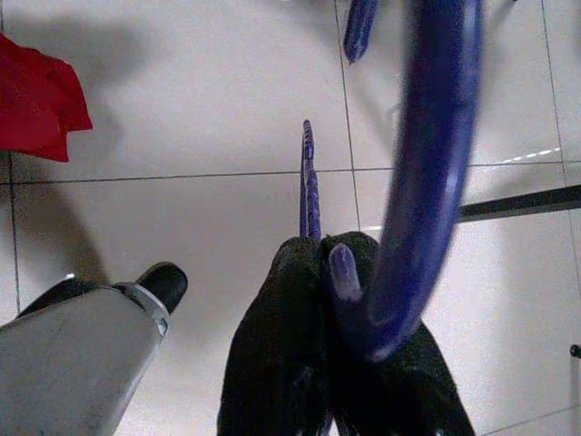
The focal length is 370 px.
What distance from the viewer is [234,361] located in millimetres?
60

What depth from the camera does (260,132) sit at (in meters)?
0.650

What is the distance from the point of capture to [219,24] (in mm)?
647

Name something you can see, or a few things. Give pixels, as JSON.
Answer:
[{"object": "blue hanger", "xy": [427, 182]}]

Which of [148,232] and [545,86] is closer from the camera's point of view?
[148,232]

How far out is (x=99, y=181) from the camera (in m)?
0.572

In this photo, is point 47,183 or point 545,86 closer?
point 47,183

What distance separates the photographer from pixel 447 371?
0.197ft

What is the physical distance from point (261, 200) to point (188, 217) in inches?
5.02

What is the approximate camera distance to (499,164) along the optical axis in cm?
82.4

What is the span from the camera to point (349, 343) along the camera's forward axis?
0.200 feet

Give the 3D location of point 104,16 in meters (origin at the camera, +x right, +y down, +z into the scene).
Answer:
(-0.299, -0.316, 0.590)

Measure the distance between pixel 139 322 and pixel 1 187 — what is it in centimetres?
44.6

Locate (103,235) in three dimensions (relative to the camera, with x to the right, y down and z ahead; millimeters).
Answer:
(-293, 37, 572)

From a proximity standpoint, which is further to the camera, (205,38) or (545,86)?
(545,86)

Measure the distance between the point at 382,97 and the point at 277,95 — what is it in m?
0.219

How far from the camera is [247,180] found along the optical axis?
0.636 meters

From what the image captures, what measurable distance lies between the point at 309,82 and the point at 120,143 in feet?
1.153
